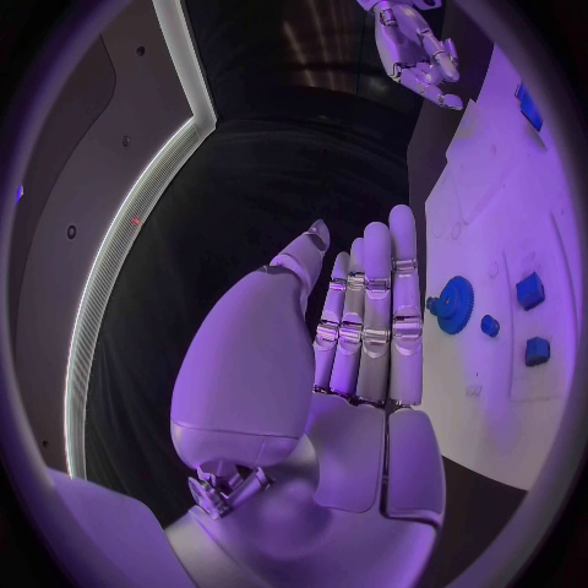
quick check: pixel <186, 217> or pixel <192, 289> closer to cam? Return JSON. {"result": "pixel <192, 289>"}
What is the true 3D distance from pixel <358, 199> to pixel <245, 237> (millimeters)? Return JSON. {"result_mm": 528}
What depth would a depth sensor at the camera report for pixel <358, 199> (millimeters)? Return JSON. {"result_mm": 681}
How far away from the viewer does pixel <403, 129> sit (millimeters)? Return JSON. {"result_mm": 701}
